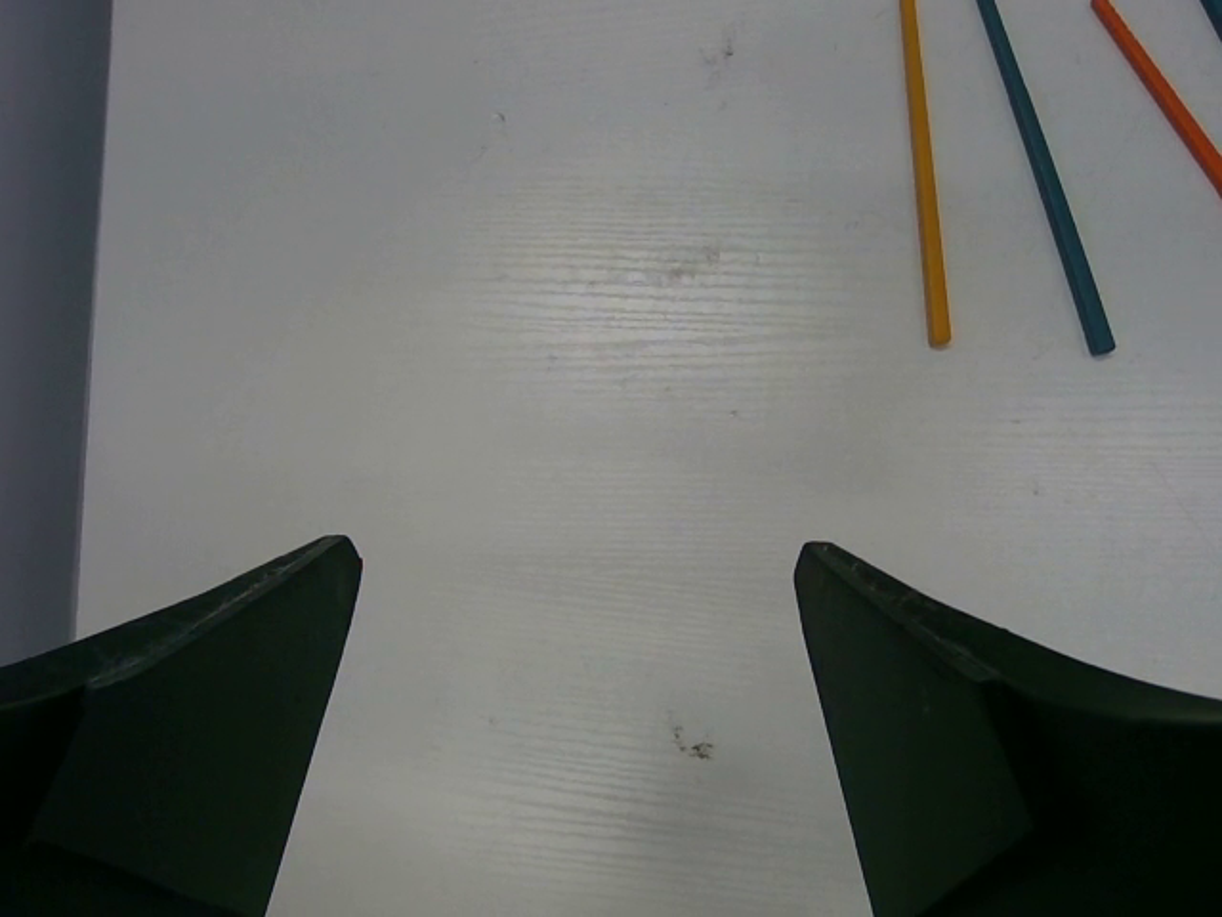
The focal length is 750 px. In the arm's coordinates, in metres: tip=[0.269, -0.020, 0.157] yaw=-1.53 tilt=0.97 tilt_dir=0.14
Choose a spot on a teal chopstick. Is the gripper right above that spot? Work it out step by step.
Teal chopstick: pixel (1093, 316)
Going straight down, the gripper lands at: (646, 544)
Offset right in the picture ~ 0.161 m
Offset up in the picture ~ 0.081 m
Picture right, in the arm's axes = (cos(yaw), sin(yaw)) = (cos(-1.53), sin(-1.53)) = (0.041, -0.999)
Picture up, in the arm's axes = (-sin(yaw), cos(yaw)) = (0.999, 0.041)
Move = offset right * picture right + offset up * picture up = 0.161 * (0.041, -0.999) + 0.081 * (0.999, 0.041) = (0.088, -0.158) m
Target = tip + move = (0.269, -0.020) + (0.088, -0.158) = (0.357, -0.178) m
Distance to move = sqrt(0.088**2 + (-0.158)**2) = 0.181 m
Lined up (within 0.02 m)? 0.181 >= 0.02, so no
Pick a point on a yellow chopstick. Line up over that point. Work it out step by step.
Yellow chopstick: pixel (919, 109)
Going straight down, the gripper lands at: (646, 544)
Offset right in the picture ~ 0.105 m
Offset up in the picture ~ 0.163 m
Picture right, in the arm's axes = (cos(yaw), sin(yaw)) = (cos(-1.53), sin(-1.53)) = (0.041, -0.999)
Picture up, in the arm's axes = (-sin(yaw), cos(yaw)) = (0.999, 0.041)
Move = offset right * picture right + offset up * picture up = 0.105 * (0.041, -0.999) + 0.163 * (0.999, 0.041) = (0.167, -0.098) m
Target = tip + move = (0.269, -0.020) + (0.167, -0.098) = (0.436, -0.118) m
Distance to move = sqrt(0.167**2 + (-0.098)**2) = 0.194 m
Lined up before the move (within 0.02 m)? 0.194 >= 0.02, so no
